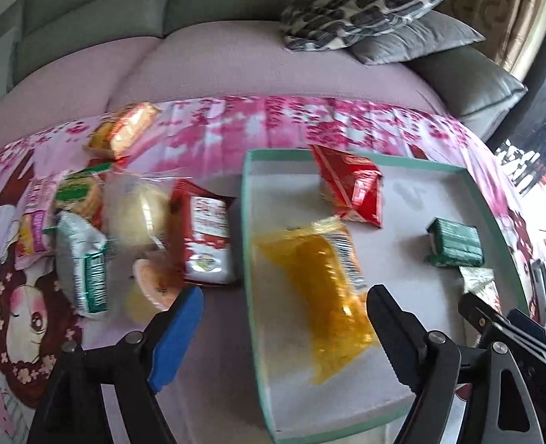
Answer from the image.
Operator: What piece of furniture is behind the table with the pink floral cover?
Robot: A sofa with pillows
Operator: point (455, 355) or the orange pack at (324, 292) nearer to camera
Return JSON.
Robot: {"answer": "point (455, 355)"}
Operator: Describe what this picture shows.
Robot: Black gripper fingers reach over a table with a pink floral cover, where small colourful packs lie in and beside a tray, with a sofa and pillows behind.
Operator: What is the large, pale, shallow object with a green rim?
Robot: A tray
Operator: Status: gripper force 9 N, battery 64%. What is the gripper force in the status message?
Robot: The gripper force is 9 N.
